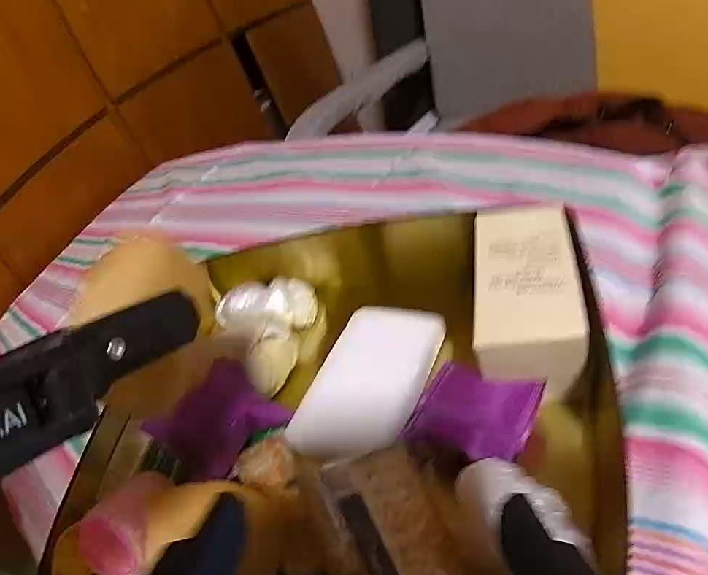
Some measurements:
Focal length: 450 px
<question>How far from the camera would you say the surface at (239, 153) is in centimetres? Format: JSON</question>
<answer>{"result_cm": 61.7}</answer>
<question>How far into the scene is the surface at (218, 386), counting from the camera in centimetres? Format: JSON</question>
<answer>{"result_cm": 24.8}</answer>
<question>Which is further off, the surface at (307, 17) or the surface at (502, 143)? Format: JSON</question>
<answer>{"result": "surface at (307, 17)"}</answer>
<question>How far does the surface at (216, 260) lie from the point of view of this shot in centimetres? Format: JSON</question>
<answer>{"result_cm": 32.3}</answer>
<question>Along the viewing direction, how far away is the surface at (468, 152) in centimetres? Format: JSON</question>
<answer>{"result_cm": 41.4}</answer>
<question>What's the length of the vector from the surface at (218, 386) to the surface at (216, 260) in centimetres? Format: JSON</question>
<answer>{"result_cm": 11.0}</answer>
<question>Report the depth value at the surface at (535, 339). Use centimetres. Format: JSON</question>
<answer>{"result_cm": 17.5}</answer>
